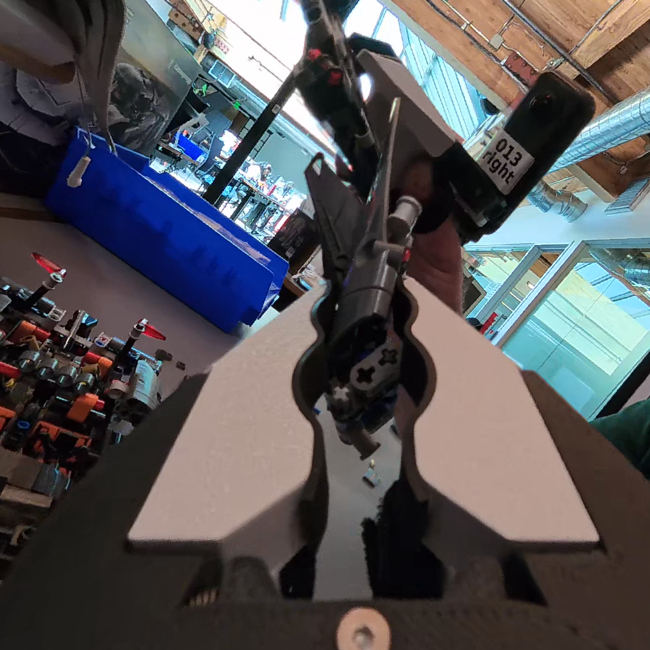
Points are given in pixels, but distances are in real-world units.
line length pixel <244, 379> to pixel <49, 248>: 0.47 meters
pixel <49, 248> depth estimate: 0.48 meters
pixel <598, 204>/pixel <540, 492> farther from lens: pixel <598, 204>
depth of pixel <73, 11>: 0.28 meters
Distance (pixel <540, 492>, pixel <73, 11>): 0.34 meters
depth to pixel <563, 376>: 4.33 meters
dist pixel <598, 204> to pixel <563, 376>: 1.82 meters
